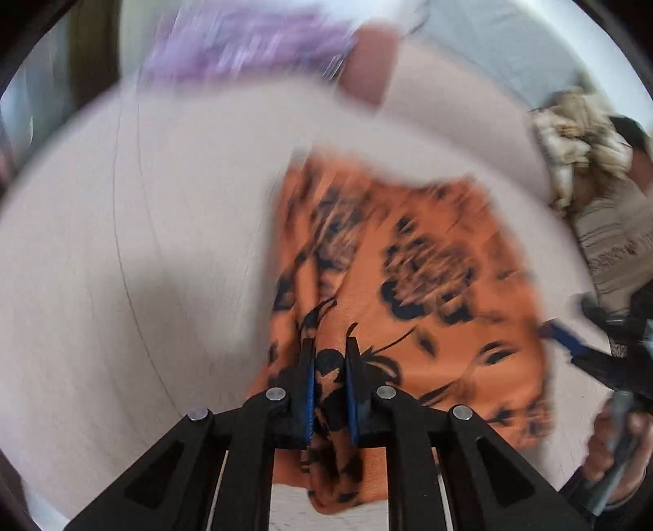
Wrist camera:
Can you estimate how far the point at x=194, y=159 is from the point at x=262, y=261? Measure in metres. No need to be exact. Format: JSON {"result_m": 0.17}
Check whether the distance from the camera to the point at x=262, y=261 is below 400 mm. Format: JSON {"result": true}
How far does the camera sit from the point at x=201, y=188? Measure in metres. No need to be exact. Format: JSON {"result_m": 0.21}
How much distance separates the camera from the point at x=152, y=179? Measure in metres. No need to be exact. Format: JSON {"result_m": 0.20}
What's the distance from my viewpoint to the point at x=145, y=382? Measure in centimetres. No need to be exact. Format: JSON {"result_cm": 11}
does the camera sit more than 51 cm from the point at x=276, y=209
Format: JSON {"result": false}
